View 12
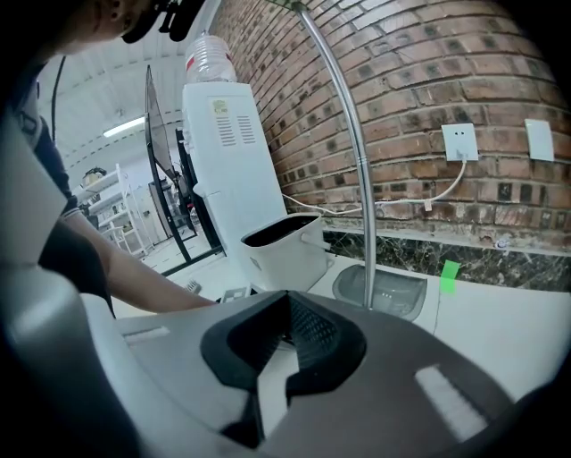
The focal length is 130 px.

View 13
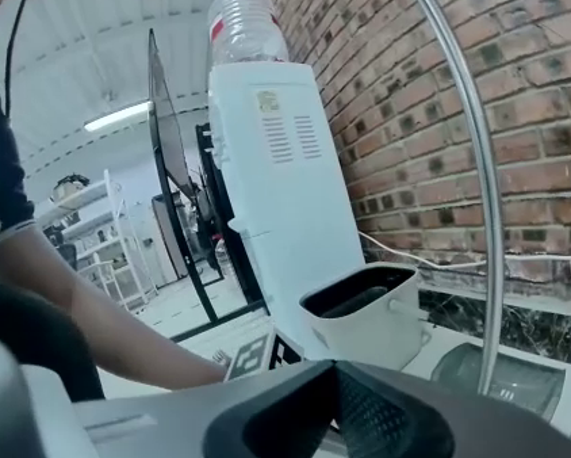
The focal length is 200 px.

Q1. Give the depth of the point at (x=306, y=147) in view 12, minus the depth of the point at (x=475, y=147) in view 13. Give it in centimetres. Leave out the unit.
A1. 36.6

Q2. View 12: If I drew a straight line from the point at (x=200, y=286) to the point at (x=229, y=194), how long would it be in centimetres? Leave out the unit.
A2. 52.6

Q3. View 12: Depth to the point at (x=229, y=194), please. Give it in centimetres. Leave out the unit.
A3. 43.4

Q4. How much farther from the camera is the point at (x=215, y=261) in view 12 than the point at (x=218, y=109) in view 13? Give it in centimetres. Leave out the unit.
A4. 38.6

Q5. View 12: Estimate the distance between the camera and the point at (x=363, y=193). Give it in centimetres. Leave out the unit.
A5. 16.4

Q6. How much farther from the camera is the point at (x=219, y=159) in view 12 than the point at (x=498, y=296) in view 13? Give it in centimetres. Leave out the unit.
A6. 27.9

